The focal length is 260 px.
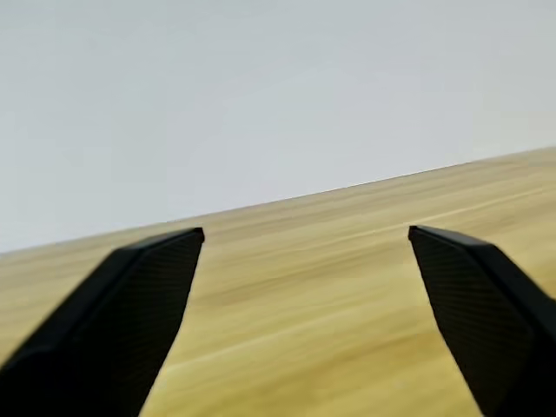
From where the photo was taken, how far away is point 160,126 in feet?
1.743

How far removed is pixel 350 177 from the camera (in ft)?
2.257

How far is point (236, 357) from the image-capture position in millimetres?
230

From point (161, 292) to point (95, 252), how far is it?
0.560 m

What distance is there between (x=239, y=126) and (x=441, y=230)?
0.544m

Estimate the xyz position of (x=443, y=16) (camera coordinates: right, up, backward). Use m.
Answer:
(0.357, 0.461, -0.579)

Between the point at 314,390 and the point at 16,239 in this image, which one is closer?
the point at 314,390

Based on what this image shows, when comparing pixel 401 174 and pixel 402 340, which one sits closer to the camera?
pixel 402 340

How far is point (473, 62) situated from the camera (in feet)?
2.069

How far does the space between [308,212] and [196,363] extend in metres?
0.395

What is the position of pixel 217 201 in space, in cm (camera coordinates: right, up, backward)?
(-15.1, 5.3, -60.7)

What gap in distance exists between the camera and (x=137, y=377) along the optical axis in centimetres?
6.3

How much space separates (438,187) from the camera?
0.605 meters

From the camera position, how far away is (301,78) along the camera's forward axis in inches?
22.06

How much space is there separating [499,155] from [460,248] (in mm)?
919

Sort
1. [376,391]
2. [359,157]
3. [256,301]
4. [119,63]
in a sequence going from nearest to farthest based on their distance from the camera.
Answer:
[376,391] → [256,301] → [119,63] → [359,157]

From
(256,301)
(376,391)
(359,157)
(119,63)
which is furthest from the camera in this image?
(359,157)

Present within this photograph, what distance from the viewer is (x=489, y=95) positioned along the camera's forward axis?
0.671 m

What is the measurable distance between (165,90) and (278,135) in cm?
23.9

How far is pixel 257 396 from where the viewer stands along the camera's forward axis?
0.648 feet

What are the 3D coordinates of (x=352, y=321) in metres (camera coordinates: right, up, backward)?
(0.066, -0.092, -0.248)

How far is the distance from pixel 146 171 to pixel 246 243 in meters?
0.283

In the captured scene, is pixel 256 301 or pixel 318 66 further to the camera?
pixel 318 66
